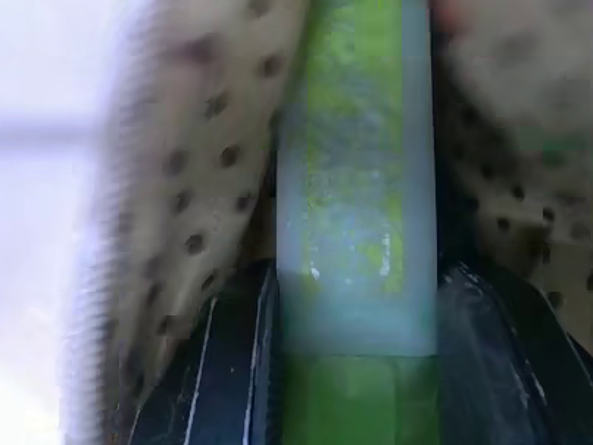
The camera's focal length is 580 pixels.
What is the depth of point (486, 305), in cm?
7.3
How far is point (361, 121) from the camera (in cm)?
8.1
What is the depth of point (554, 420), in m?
0.058
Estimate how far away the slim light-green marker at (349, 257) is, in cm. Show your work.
Physical size ~ 2.3 cm
Edge pixels: (277, 258), (436, 257)
Size in the image = sqrt((436 - 277)**2 + (258 - 257)**2) = 159 px
Distance = focal length * physical size / size in the image = 580 * 2.3 / 159 = 8.4 cm
